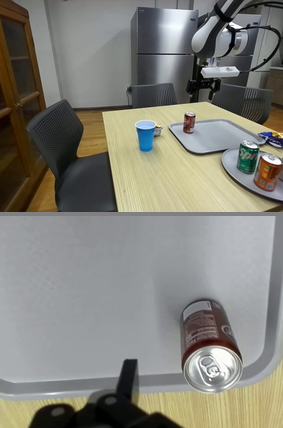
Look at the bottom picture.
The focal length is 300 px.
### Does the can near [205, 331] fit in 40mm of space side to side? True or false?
false

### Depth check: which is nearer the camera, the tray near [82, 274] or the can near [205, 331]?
the can

